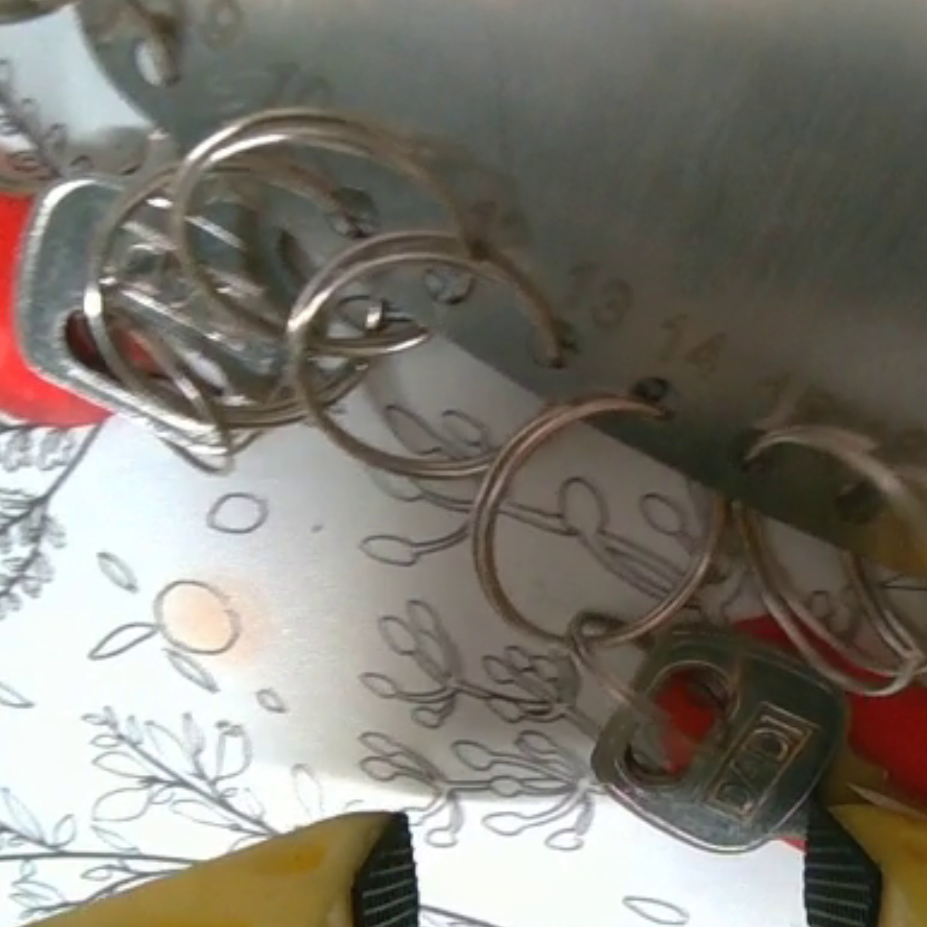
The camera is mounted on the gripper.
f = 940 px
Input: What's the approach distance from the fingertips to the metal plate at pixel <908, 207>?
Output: ~0.7 cm.
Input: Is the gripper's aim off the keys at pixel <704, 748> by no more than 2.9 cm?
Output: Yep.
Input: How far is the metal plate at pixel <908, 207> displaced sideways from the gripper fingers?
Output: Right: 2.3 cm.
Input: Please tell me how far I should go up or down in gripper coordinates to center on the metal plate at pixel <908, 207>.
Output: Up: 6.1 cm.
